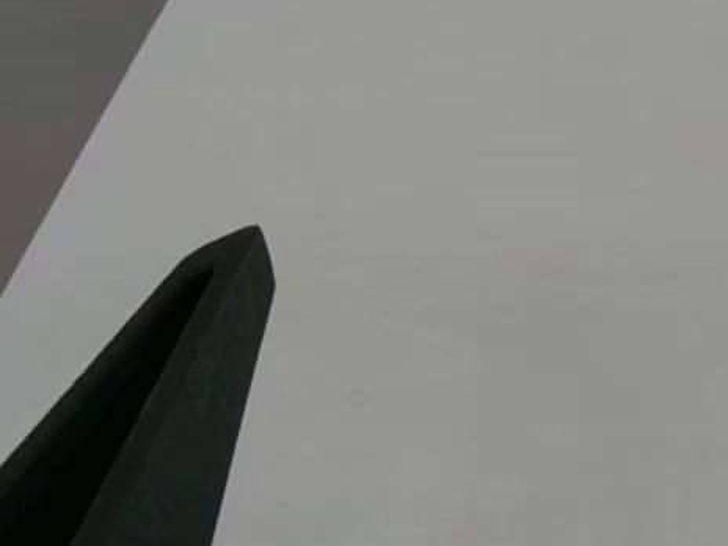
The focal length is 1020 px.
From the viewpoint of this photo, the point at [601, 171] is 44 cm away.
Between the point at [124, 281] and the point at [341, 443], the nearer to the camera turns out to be the point at [341, 443].
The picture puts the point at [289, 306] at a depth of 42 cm.
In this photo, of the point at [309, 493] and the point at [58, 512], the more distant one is the point at [309, 493].
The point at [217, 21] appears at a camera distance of 60 cm.
